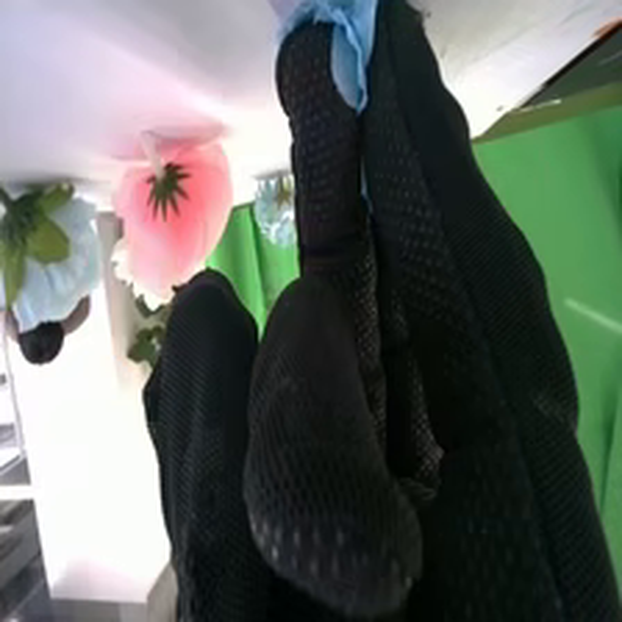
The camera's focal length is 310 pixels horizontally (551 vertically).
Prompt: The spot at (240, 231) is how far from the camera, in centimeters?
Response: 138.7 centimeters

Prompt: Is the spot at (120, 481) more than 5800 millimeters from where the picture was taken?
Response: no

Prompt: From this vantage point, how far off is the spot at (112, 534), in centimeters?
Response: 277.8 centimeters

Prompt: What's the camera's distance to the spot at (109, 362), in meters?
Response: 2.633 meters

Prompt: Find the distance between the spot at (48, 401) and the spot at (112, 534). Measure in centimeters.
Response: 86.0 centimeters

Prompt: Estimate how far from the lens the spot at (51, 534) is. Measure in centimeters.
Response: 286.5 centimeters

